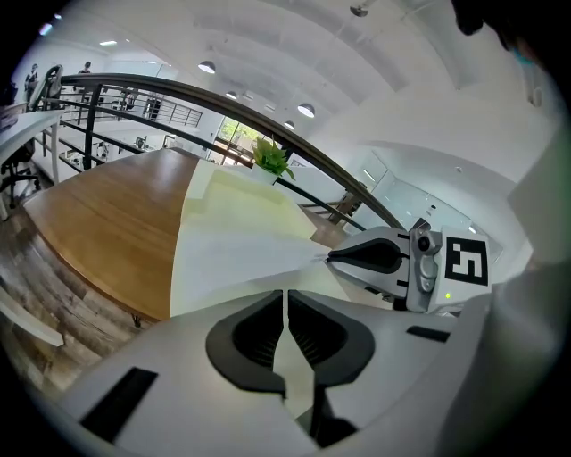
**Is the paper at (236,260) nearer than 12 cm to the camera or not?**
no

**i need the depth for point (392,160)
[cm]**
270.2

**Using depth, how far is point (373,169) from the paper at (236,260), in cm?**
422.4

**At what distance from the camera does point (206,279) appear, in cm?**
15.3

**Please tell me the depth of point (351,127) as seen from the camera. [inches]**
110.6

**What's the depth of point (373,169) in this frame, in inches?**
124.7

